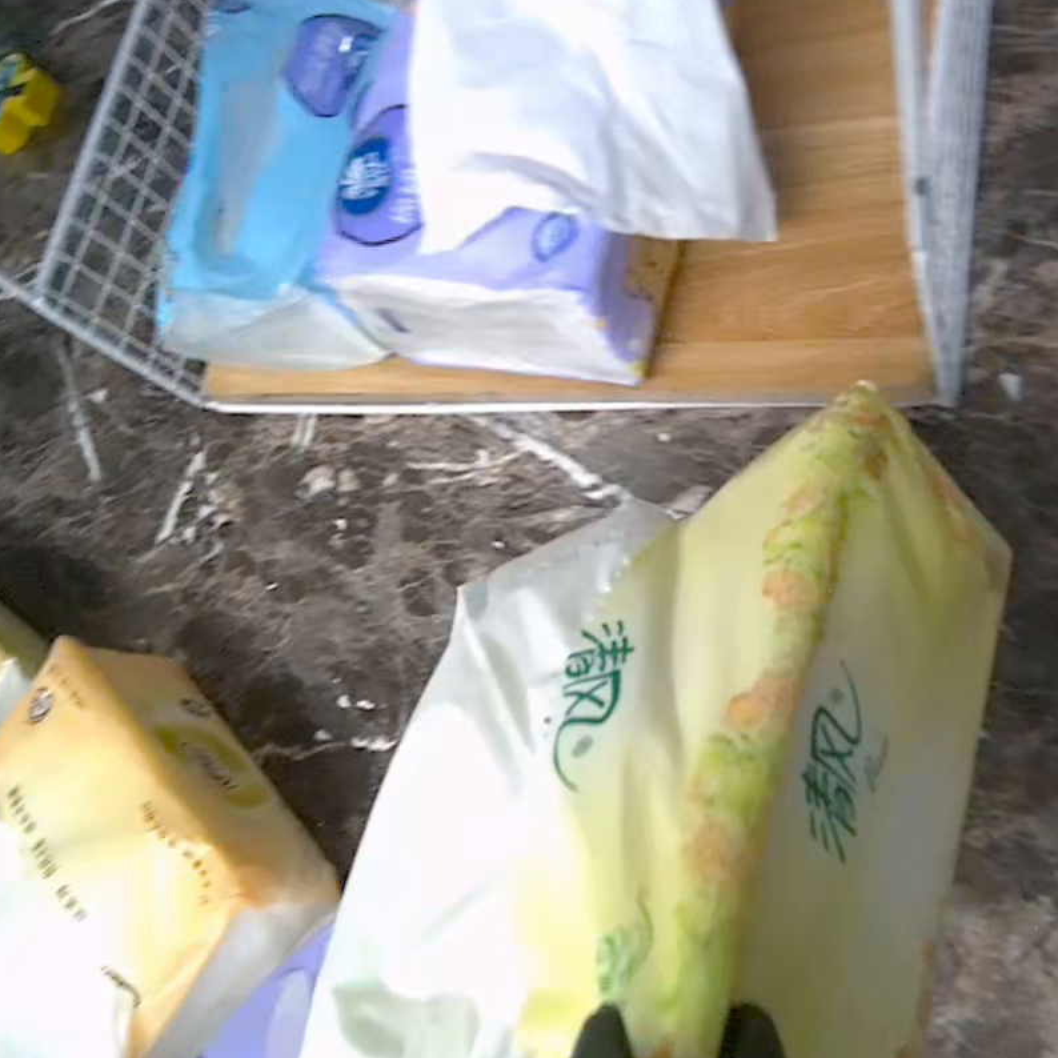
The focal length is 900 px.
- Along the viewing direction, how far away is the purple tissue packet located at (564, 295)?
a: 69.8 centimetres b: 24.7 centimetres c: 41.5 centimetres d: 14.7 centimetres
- b: 24.7 centimetres
